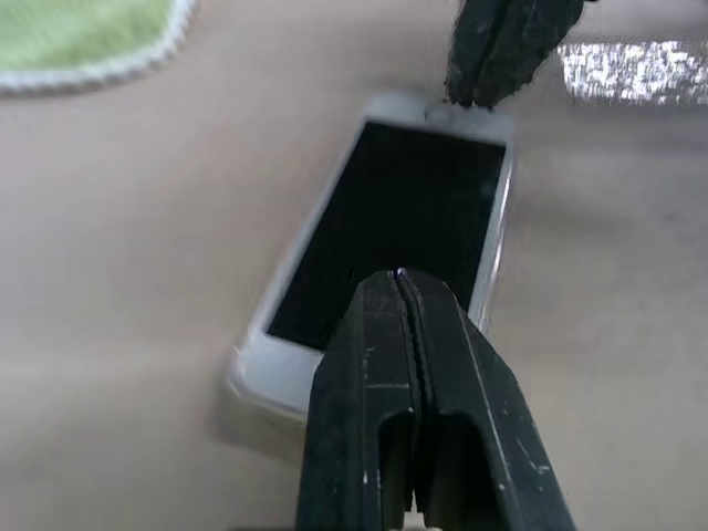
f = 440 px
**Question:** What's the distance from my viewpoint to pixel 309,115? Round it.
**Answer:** Roughly 16 centimeters from the viewpoint.

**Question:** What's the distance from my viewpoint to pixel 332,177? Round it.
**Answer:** Roughly 14 centimeters from the viewpoint.

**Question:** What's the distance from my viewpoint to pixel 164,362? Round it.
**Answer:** Roughly 11 centimeters from the viewpoint.

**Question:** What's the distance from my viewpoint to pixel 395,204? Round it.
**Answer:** Roughly 14 centimeters from the viewpoint.

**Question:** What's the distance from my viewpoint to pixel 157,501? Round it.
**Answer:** Roughly 9 centimeters from the viewpoint.

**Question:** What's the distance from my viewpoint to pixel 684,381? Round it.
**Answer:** Roughly 10 centimeters from the viewpoint.

